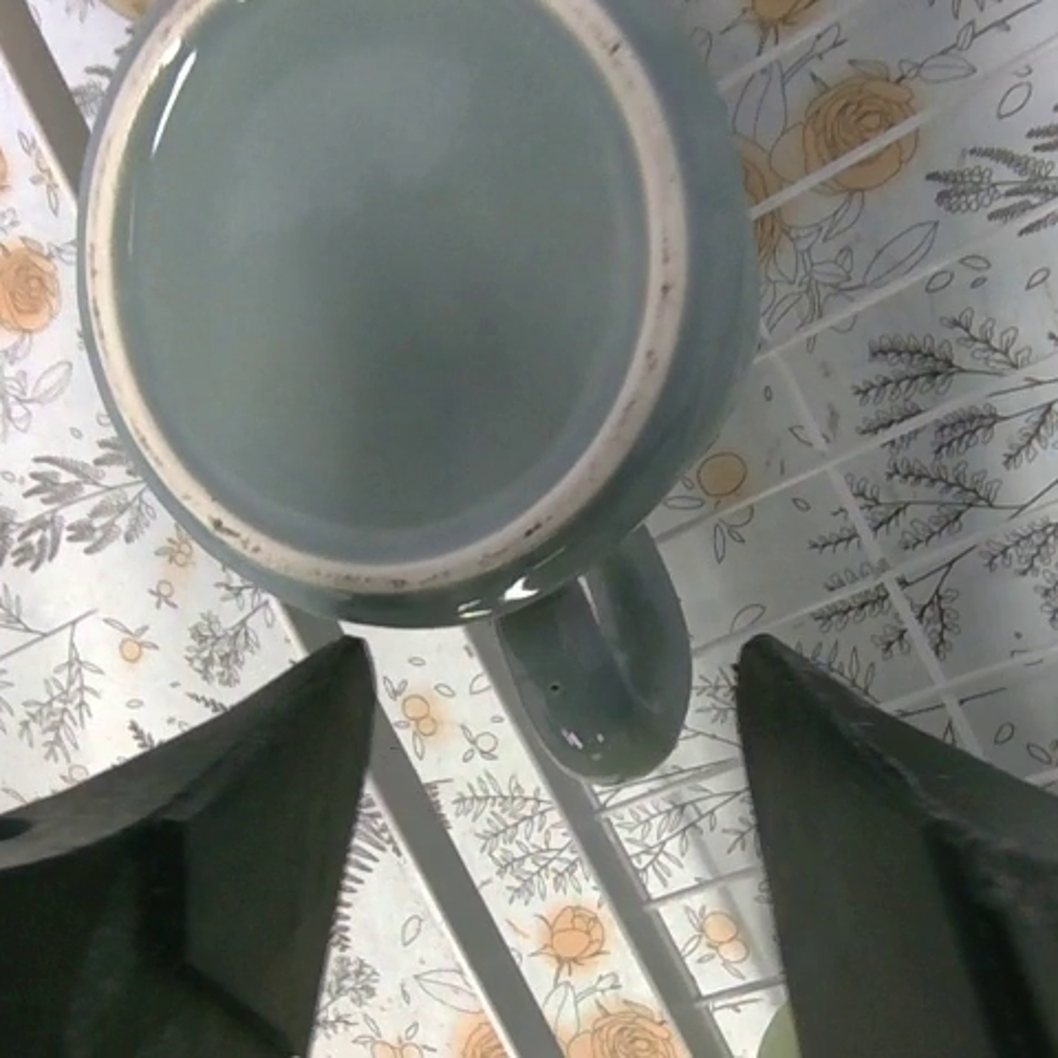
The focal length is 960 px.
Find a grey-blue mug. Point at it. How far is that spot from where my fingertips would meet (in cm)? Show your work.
Where the fingertips would meet: pixel (552, 657), depth ≈ 14.9 cm
Grey-blue mug: pixel (386, 265), depth ≈ 13.1 cm
Forward = object depth − fingertip depth = 13.1 − 14.9 = -1.8 cm
Right of the fingertips ≈ -2.3 cm
Down from the fingertips ≈ -5.6 cm
Straight-line distance = √(forward² + right² + down²) = √((-1.8)² + (-2.3)² + (-5.6)²) = 6.3 cm
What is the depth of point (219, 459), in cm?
14.0
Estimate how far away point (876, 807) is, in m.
0.08
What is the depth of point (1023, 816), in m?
0.08
